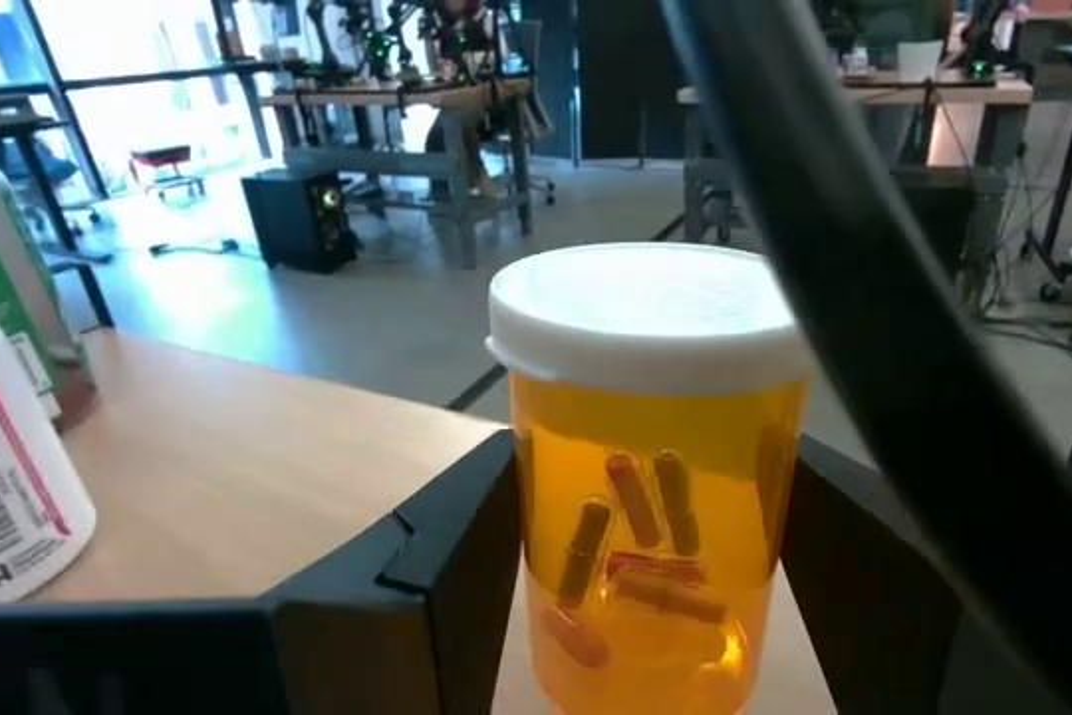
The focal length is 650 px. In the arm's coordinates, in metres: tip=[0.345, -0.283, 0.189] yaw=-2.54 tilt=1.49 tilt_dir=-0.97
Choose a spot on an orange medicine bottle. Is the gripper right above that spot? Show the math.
Orange medicine bottle: at (652, 495)
Spot straight below the gripper: (661, 460)
Offset right in the image ≈ -0.003 m
Offset up in the image ≈ -0.028 m
Image right, in the arm's axes = (cos(yaw), sin(yaw)) = (cos(-2.54), sin(-2.54)) = (-0.824, -0.566)
Image up, in the arm's axes = (-sin(yaw), cos(yaw)) = (0.566, -0.824)
Move = offset right × image right + offset up × image up = -0.003 × (-0.824, -0.566) + (-0.028) × (0.566, -0.824) = (-0.013, 0.025) m
Goal = tip + move = (0.345, -0.283) + (-0.013, 0.025) = (0.332, -0.258) m
Distance to move = √((-0.013)² + 0.025²) = 0.028 m
Lined up (within 0.02 m)? 0.028 ≥ 0.02, so no
